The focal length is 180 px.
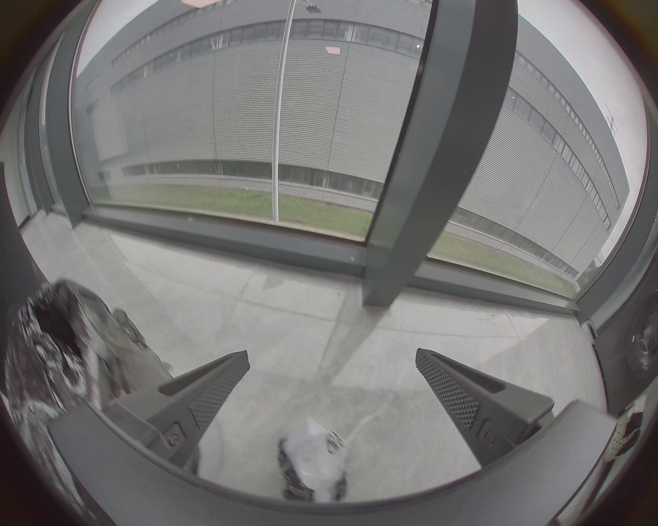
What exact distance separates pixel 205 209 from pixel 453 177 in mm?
585

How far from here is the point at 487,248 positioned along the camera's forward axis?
16.80 inches

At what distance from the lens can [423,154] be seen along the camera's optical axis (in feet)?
0.645

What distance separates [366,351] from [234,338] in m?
0.241

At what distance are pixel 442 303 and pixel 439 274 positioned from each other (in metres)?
0.077

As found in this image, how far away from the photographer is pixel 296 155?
34.2cm

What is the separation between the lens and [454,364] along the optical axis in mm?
61

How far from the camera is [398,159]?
295mm

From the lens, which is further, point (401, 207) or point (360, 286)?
point (360, 286)

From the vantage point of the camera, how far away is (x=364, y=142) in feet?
1.015

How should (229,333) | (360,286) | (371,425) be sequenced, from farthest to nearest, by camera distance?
(360,286), (229,333), (371,425)

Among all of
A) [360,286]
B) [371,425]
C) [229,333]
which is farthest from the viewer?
[360,286]

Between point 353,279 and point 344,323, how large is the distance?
0.401ft

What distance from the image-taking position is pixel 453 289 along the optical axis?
0.422m

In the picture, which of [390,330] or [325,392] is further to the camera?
[390,330]

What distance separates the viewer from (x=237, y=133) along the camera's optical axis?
312mm

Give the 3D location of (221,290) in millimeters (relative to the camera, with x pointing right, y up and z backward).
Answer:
(-232, -59, -346)

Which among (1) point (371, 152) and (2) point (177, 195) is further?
(2) point (177, 195)

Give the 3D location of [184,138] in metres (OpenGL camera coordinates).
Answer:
(-0.367, 0.318, -0.312)

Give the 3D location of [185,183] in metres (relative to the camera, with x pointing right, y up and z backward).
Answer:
(-0.410, 0.230, -0.394)

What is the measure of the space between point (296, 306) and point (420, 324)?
27.8 cm

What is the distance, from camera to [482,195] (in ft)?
1.107

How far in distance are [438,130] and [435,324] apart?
0.384 metres
